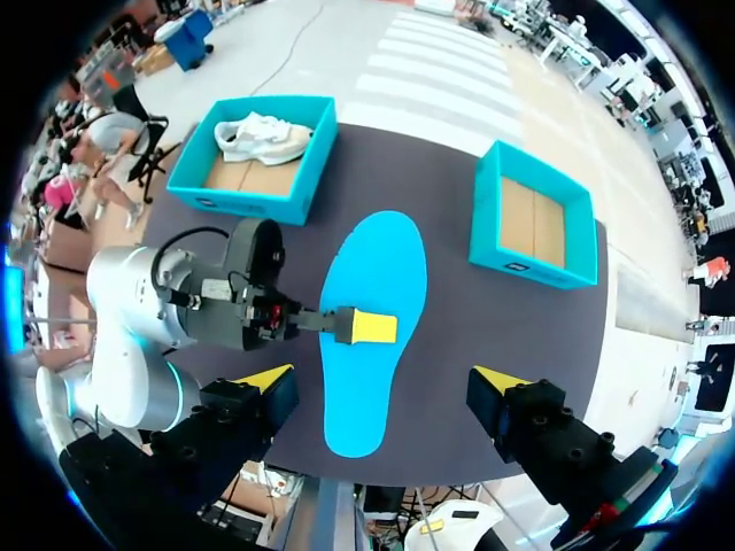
**Question:** Work out how far the spot at pixel (471,365) is from the camera's viewpoint.
**Answer:** The estimated depth of the spot at pixel (471,365) from the camera is 55.3 cm.

**Question:** Tell me if the spot at pixel (293,123) is beyond 28 cm from the camera. (yes/no)
**Answer:** Yes.

**Question:** Range to the spot at pixel (454,287)?
**Answer:** Seen from the camera, the spot at pixel (454,287) lies at a depth of 56.7 cm.

**Question:** Between the spot at pixel (471,365) and the spot at pixel (317,113), what's the distance?
**Answer:** The estimated distance from the spot at pixel (317,113) to the spot at pixel (471,365) is 74.4 cm.

